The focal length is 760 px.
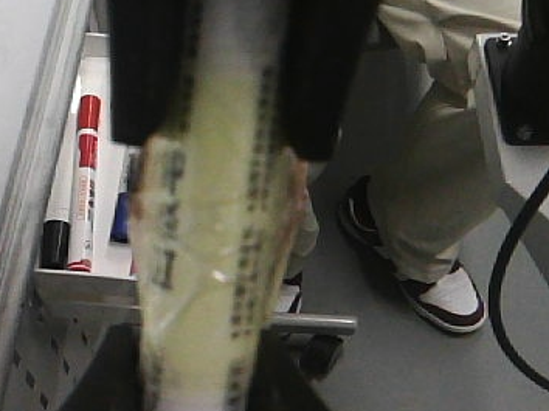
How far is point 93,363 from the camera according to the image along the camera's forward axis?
99mm

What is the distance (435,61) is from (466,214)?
21.8 centimetres

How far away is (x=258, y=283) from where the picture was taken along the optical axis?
3.44 inches

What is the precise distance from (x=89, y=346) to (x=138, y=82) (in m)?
0.602

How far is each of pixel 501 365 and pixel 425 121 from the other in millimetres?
451

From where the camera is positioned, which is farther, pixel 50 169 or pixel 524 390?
pixel 524 390

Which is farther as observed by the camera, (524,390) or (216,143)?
(524,390)

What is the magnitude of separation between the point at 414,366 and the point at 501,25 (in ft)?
1.863

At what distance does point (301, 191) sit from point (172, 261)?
0.017 meters

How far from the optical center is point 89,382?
9.3 centimetres

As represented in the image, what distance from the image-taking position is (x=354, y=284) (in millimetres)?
1283

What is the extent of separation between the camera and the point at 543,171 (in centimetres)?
45.4

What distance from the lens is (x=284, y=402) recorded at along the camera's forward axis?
0.301 ft

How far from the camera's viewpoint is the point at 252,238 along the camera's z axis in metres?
0.084

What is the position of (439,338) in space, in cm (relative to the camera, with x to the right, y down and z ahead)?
(25.4, 20.7, 124.6)

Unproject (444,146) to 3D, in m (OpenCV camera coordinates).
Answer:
(0.205, -0.073, 0.959)

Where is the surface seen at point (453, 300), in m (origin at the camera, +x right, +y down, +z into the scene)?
(0.272, 0.144, 1.224)

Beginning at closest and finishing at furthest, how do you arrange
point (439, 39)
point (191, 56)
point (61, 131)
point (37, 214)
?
point (191, 56)
point (37, 214)
point (61, 131)
point (439, 39)

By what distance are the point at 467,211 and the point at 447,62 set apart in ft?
0.685

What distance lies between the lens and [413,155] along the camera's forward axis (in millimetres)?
1040

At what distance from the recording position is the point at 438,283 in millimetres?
1222

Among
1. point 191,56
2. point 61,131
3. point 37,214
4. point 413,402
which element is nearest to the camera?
point 191,56

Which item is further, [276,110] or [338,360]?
[338,360]
